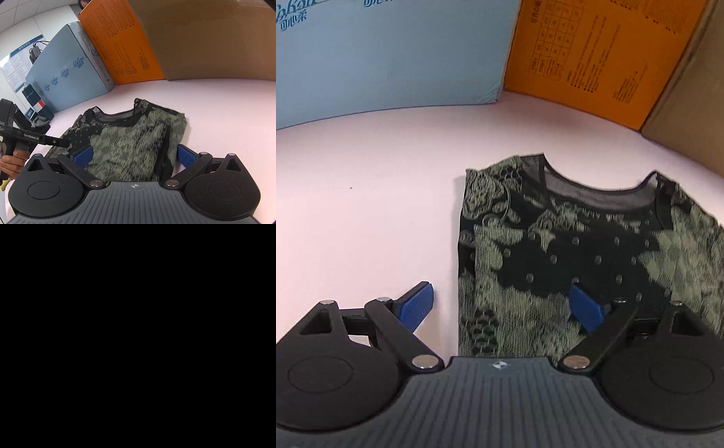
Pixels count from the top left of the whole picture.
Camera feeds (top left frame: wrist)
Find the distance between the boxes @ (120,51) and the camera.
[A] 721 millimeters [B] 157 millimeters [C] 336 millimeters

C

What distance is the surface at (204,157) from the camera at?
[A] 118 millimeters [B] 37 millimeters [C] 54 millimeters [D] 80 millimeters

D

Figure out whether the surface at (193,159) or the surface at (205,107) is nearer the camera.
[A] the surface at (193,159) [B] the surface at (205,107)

A

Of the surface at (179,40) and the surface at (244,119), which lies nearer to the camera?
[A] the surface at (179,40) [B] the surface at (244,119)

B

